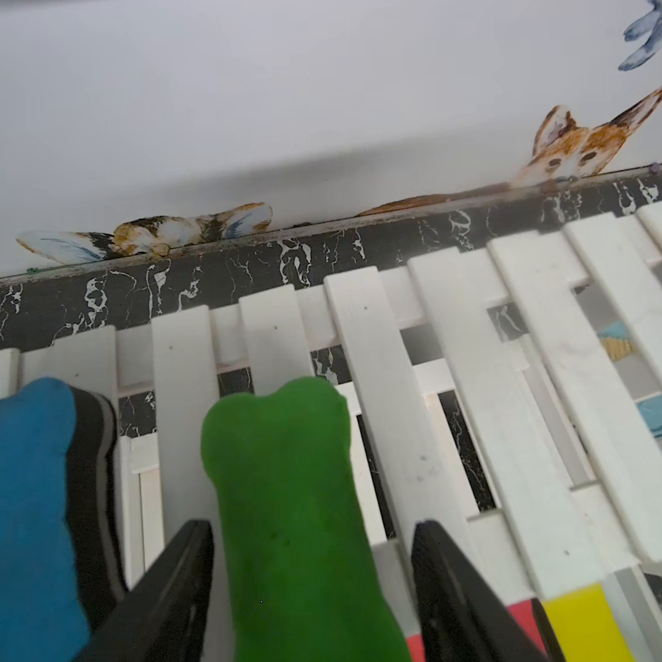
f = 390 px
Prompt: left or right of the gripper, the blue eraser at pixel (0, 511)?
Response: Should be left.

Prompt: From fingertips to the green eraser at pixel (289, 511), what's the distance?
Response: The green eraser at pixel (289, 511) is 0.7 in away.

